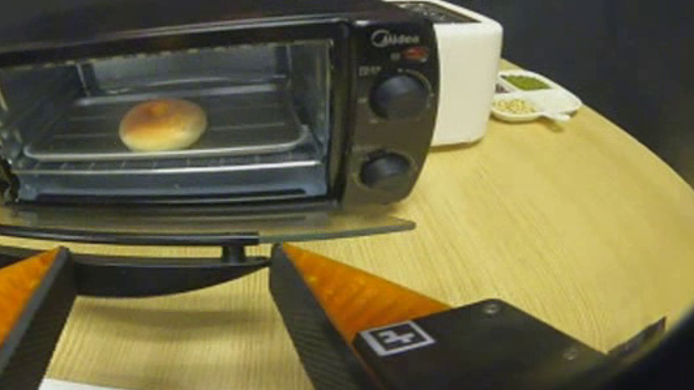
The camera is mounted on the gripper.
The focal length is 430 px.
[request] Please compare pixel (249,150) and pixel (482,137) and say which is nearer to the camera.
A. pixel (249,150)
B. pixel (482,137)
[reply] A.
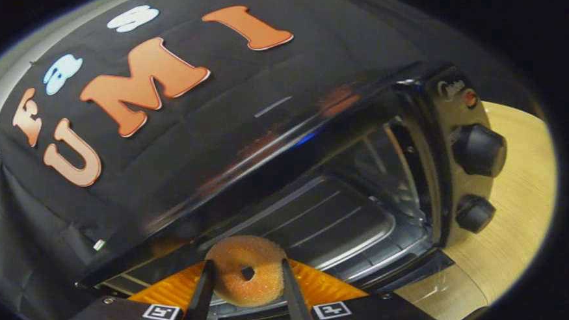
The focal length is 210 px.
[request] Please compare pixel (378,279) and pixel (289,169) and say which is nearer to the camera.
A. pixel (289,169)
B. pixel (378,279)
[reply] A.
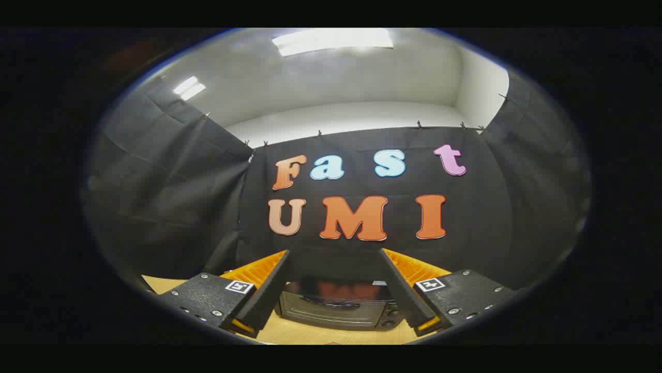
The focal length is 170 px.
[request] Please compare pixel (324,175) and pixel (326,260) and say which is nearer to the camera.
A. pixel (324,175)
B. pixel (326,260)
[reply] B.
